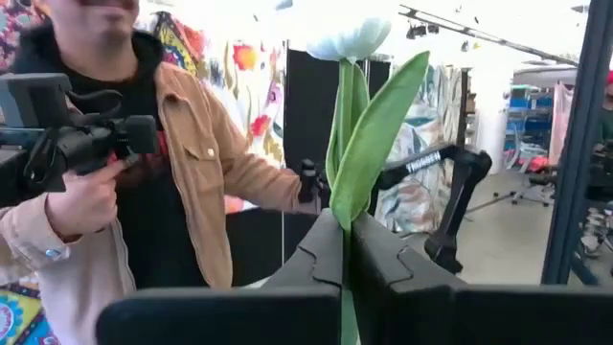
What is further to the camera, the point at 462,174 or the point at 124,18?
the point at 462,174

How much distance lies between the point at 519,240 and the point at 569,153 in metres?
3.19

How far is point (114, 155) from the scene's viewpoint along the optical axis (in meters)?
0.42

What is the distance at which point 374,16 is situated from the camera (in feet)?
0.31

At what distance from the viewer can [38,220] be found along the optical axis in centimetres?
42.4

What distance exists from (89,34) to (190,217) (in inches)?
13.95

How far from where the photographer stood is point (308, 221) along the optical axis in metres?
2.59

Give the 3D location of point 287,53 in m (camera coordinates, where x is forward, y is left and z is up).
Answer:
(2.009, 0.111, 0.760)

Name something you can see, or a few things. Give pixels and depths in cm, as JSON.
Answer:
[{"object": "tan jacket", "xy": [192, 144], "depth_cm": 61.9}, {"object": "long leaf", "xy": [377, 134], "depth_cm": 9.4}]

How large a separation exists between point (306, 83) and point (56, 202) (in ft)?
6.28

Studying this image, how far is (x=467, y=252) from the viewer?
2913mm

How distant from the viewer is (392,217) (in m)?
3.18

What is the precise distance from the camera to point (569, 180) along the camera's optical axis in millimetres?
608

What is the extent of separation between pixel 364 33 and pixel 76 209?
46.7 centimetres

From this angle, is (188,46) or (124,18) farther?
(188,46)

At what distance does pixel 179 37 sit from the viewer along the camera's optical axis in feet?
4.98

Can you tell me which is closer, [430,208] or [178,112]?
[178,112]

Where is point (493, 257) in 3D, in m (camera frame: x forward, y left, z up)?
(2.812, -1.718, -0.785)
